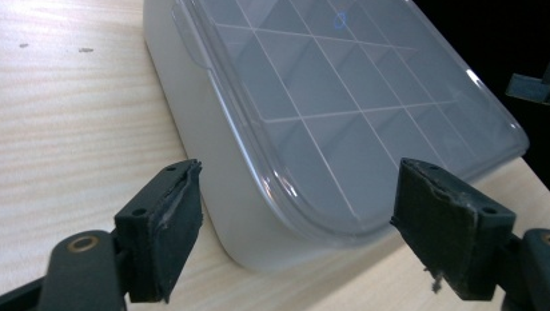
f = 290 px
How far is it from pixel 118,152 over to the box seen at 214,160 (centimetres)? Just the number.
6.4
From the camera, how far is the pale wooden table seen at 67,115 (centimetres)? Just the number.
17.1
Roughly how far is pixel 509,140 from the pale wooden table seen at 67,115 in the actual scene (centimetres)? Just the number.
36.4
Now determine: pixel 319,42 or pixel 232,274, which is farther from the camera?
pixel 319,42
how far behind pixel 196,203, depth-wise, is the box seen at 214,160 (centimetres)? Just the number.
6.5
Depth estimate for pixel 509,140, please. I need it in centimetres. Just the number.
27.6
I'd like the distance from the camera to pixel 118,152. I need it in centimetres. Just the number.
17.4
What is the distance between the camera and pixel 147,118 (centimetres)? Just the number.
19.5
